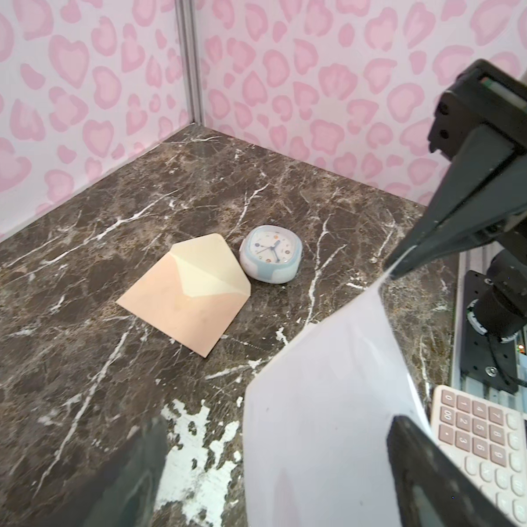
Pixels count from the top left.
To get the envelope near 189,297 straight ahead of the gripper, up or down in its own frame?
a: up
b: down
b
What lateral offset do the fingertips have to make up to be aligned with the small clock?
0.3 cm to the left
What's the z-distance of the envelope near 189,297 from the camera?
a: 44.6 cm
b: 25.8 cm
a
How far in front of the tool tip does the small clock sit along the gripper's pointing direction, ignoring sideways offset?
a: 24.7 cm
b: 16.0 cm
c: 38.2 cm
c
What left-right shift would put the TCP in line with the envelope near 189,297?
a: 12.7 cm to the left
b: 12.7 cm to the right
a
